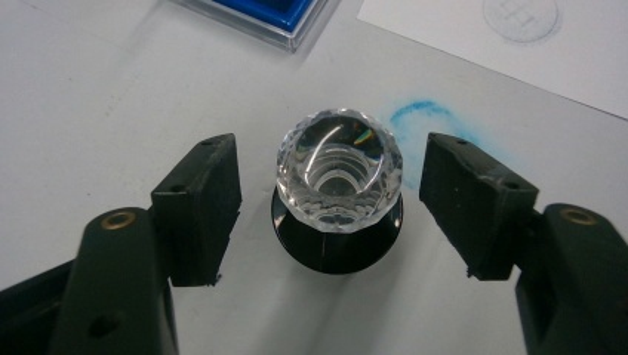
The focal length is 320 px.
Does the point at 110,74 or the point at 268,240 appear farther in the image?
the point at 110,74

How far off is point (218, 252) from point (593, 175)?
0.568ft

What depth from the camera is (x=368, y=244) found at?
0.128 m

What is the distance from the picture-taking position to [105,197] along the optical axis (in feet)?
0.509

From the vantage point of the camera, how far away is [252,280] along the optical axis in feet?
0.469

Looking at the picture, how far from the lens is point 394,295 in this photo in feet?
0.460

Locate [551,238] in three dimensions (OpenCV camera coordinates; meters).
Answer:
(0.049, 0.013, 0.065)

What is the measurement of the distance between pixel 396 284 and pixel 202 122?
0.402ft

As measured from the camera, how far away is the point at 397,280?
142 millimetres

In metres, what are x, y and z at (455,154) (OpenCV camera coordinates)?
(0.040, -0.007, 0.091)

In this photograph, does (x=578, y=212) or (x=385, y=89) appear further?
(x=385, y=89)

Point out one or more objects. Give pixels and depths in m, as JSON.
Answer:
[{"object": "faint circular stamp impression", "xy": [520, 17], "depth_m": 0.176}]

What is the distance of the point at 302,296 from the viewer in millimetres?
141

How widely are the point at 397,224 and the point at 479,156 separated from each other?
5.0 cm

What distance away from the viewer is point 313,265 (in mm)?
126

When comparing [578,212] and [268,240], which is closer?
[578,212]

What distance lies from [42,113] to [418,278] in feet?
0.682

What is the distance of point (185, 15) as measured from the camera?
0.183m
